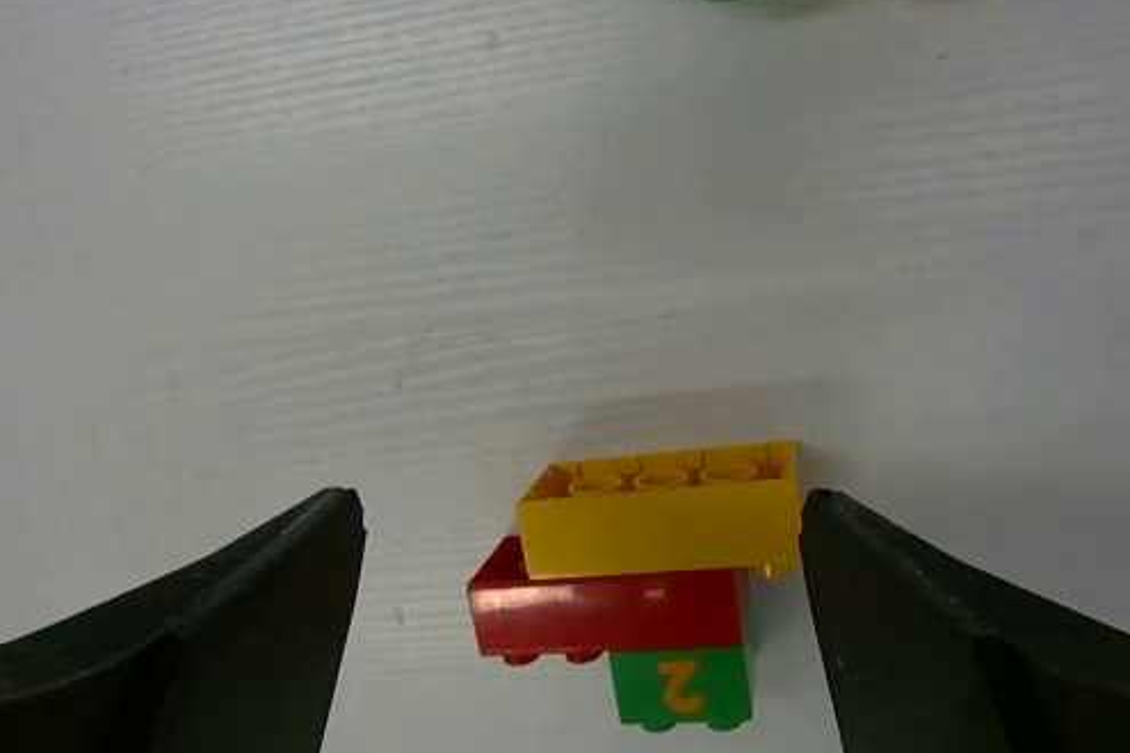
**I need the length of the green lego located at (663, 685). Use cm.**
3.1 centimeters

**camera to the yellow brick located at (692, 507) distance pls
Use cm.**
19.5 centimeters

